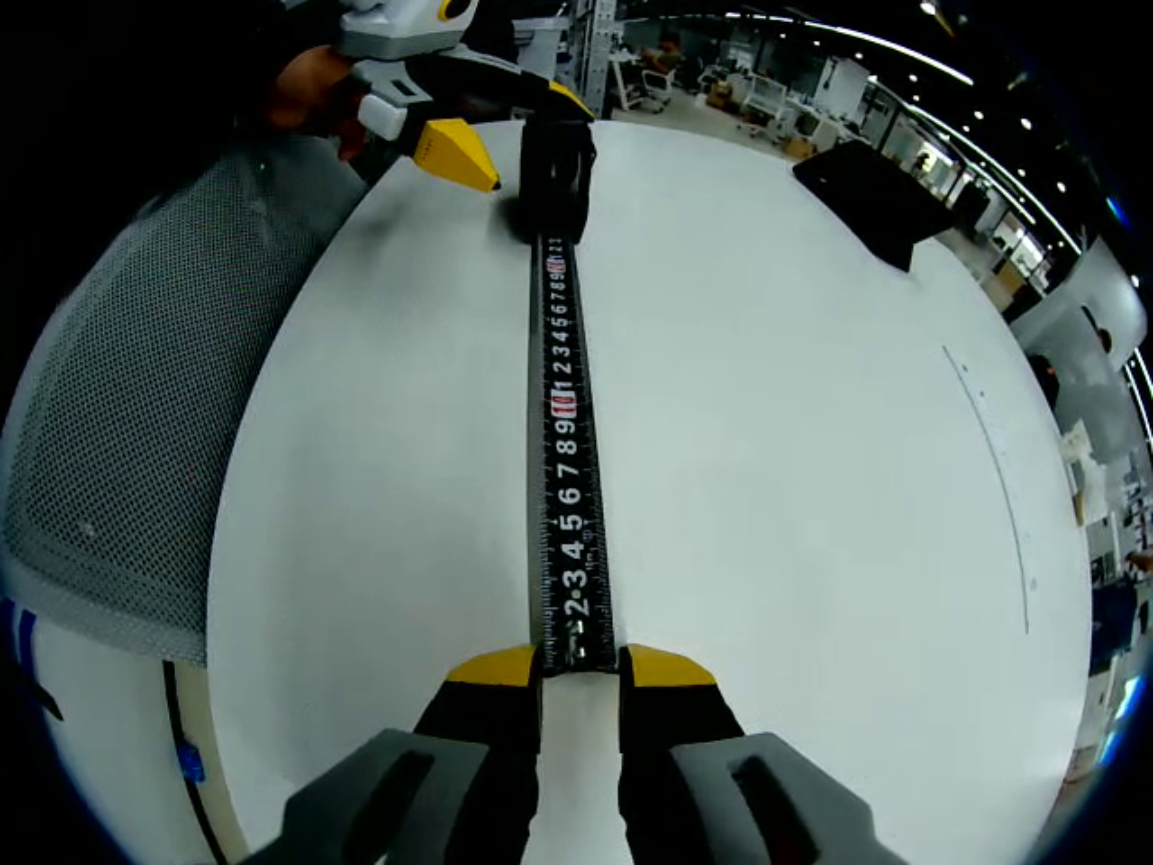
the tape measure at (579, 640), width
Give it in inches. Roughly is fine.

I'd put it at 1 inch.

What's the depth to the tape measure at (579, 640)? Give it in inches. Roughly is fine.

4 inches.

